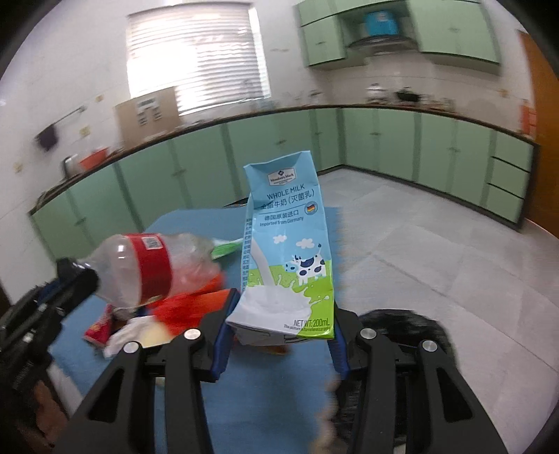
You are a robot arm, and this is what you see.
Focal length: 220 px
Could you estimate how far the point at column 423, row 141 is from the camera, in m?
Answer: Around 1.469 m
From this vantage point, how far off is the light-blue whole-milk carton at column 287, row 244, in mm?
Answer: Around 113 mm
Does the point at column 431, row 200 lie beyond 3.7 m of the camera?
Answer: Nope
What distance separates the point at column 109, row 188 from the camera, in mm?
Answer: Around 1156 mm
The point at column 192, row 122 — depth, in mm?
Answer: Around 1475 mm
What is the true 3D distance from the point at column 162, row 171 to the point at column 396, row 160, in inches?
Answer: Around 83.2 in
